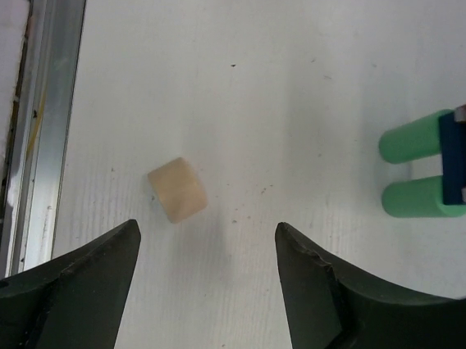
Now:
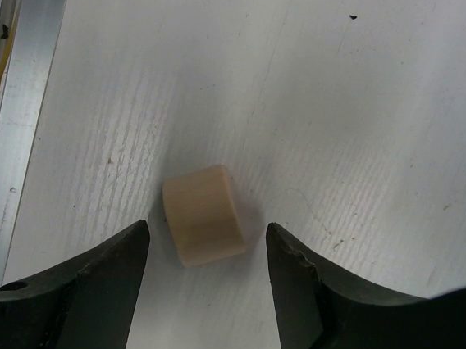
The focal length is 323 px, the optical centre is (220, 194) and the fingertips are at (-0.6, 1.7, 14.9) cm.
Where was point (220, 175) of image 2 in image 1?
[182, 163]
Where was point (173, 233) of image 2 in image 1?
[161, 204]
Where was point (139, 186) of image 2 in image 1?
[133, 181]
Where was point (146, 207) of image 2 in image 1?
[139, 193]
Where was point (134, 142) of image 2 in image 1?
[125, 155]
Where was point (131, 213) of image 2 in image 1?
[131, 199]
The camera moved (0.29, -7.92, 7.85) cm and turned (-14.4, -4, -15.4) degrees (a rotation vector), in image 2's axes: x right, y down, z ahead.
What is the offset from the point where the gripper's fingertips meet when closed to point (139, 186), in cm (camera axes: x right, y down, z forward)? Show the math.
In image 1: (133, 181)
Lens distortion: small
Without the rotation = (133, 181) rotated by (14.4, 4, 15.4) degrees = (171, 78)
Shift in y = 78 - 186 = -108 px
Pixels from centre = 78 - 194 = -116 px
Depth = (focal length * move down - pixels from centre * move ahead) / shift = (323 * (-7.92) - (-116) * 7.85) / (-108) = (-2558.16 - (-910.6)) / (-108) = -1647.56 / (-108) = 15.3 cm
Right of the camera = (x - centre x) * depth / focal length = (139 - 220) * 15.3 / 323 = -3.8 cm
Down from the camera = (y - centre y) * depth / focal length = (186 - 194) * 15.3 / 323 = -0.4 cm
From the fingertips = (right, down, depth) - fingertips = (-3.8, -0.4, 15.3) - (-0.6, 1.7, 14.9) = (-3.2, -2.1, 0.4) cm
Is that point where the fingertips would close? no
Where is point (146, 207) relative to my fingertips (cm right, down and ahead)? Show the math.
In image 1: (139, 193)
Lens distortion: small
Without the rotation = (139, 193) rotated by (14.4, 4, 15.4) degrees = (174, 92)
Shift in y = 92 - 207 = -115 px
Pixels from centre = 92 - 194 = -102 px
Depth = (focal length * move down - pixels from centre * move ahead) / shift = (323 * (-7.92) - (-102) * 7.85) / (-115) = (-2558.16 - (-800.7)) / (-115) = -1757.46 / (-115) = 15.3 cm
Right of the camera = (x - centre x) * depth / focal length = (146 - 220) * 15.3 / 323 = -3.5 cm
Down from the camera = (y - centre y) * depth / focal length = (207 - 194) * 15.3 / 323 = 0.6 cm
From the fingertips = (right, down, depth) - fingertips = (-3.5, 0.6, 15.3) - (-0.6, 1.7, 14.9) = (-2.9, -1.1, 0.4) cm
Is that point where the fingertips would close? maybe
